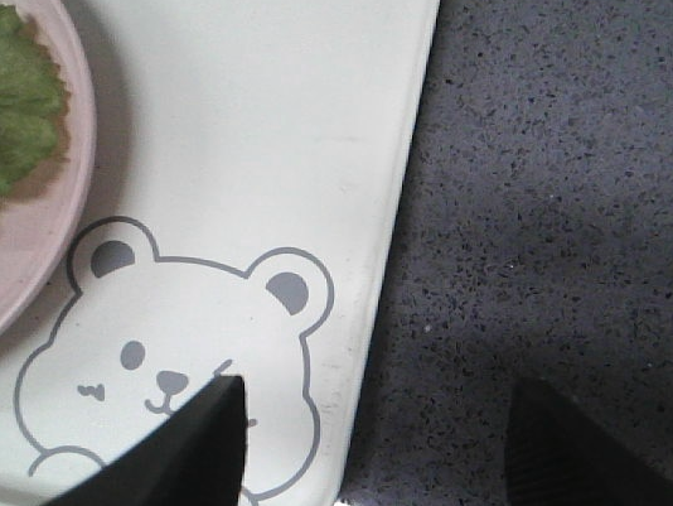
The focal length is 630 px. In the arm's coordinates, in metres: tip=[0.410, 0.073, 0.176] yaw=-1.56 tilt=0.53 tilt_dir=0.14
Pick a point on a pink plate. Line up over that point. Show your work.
Pink plate: pixel (27, 229)
Spot straight below the gripper: (394, 395)
Gap right in the image ~ -0.127 m
Gap up in the image ~ 0.054 m
Image right, in the arm's axes = (cos(yaw), sin(yaw)) = (cos(-1.56), sin(-1.56)) = (0.011, -1.000)
Image up, in the arm's axes = (-sin(yaw), cos(yaw)) = (1.000, 0.011)
Move = gap right * image right + gap up * image up = -0.127 * (0.011, -1.000) + 0.054 * (1.000, 0.011) = (0.053, 0.128) m
New position = tip + move = (0.410, 0.073) + (0.053, 0.128) = (0.463, 0.201) m
Distance to move = sqrt(0.053**2 + 0.128**2) = 0.139 m
Lined up to begin with (within 0.02 m)? 0.139 >= 0.02, so no
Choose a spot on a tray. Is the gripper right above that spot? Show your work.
Tray: pixel (257, 106)
Spot straight below the gripper: (394, 395)
Gap right in the image ~ -0.057 m
Gap up in the image ~ 0.111 m
Image right, in the arm's axes = (cos(yaw), sin(yaw)) = (cos(-1.56), sin(-1.56)) = (0.011, -1.000)
Image up, in the arm's axes = (-sin(yaw), cos(yaw)) = (1.000, 0.011)
Move = gap right * image right + gap up * image up = -0.057 * (0.011, -1.000) + 0.111 * (1.000, 0.011) = (0.110, 0.058) m
New position = tip + move = (0.410, 0.073) + (0.110, 0.058) = (0.520, 0.131) m
Distance to move = sqrt(0.110**2 + 0.058**2) = 0.124 m
Lined up (within 0.02 m)? 0.124 >= 0.02, so no
